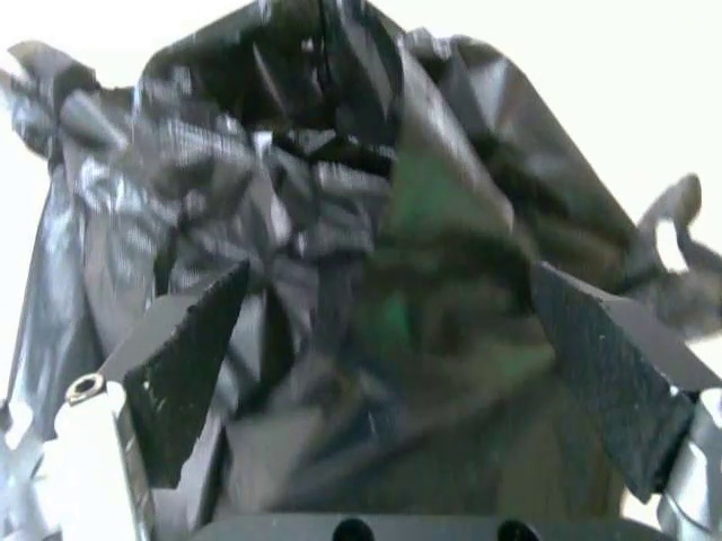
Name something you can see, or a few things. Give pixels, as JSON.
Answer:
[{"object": "bag", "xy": [373, 224]}]

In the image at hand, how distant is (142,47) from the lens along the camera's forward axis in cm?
34.5

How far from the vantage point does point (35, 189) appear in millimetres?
291
